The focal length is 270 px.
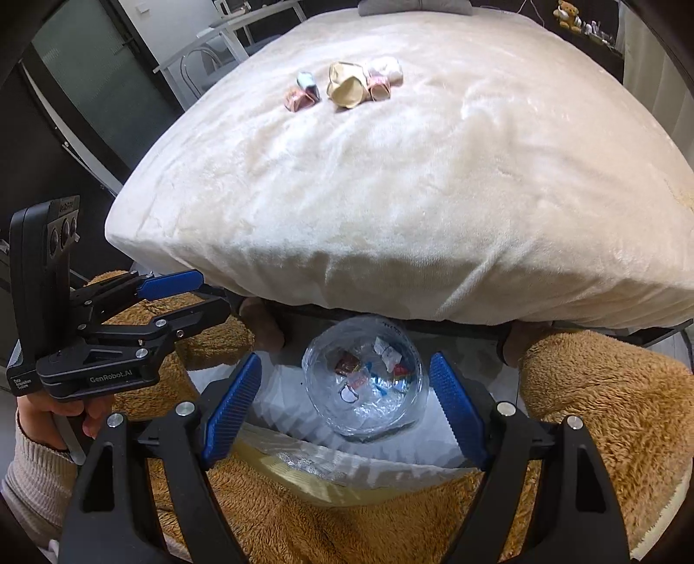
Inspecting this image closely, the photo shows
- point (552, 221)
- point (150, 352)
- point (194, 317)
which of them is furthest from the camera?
point (552, 221)

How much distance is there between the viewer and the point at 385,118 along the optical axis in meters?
0.289

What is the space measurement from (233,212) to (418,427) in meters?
0.595

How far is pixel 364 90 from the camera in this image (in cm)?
30.8

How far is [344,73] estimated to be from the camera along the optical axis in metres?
0.305

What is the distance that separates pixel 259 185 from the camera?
1.041 ft

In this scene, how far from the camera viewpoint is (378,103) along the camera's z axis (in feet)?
1.014

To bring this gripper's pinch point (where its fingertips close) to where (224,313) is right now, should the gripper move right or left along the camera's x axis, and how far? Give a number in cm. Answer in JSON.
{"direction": "left", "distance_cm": 7.8}

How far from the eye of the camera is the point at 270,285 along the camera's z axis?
37.1cm

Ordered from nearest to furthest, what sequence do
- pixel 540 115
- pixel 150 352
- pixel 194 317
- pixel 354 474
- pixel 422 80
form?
pixel 150 352 < pixel 194 317 < pixel 540 115 < pixel 422 80 < pixel 354 474

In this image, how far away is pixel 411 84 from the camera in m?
0.320

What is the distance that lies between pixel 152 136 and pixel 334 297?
1.634 m

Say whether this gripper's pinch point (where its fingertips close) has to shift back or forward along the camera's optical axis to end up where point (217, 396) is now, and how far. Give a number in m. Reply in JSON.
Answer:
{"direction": "back", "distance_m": 0.046}

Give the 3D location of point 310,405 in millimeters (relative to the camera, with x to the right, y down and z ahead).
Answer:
(-86, 309, 649)

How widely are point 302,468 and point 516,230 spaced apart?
0.427 meters

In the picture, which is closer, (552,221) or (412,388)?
(552,221)

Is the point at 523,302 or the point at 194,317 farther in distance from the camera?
the point at 523,302

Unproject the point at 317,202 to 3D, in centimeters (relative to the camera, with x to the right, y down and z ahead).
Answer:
(-2.9, -9.5, 28.4)

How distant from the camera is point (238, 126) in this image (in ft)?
1.224

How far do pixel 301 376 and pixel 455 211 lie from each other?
23.34 inches

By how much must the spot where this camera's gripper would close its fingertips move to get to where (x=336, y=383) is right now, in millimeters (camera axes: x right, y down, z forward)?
(-18, 193, 482)

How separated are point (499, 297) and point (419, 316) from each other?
0.387 ft

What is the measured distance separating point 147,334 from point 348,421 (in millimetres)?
489

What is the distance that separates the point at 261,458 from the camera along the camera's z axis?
1.089 feet

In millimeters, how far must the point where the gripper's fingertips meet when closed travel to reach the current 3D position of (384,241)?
157

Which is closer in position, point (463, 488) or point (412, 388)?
point (463, 488)

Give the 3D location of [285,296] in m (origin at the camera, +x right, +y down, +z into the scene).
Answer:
(-0.089, 0.012, 0.399)
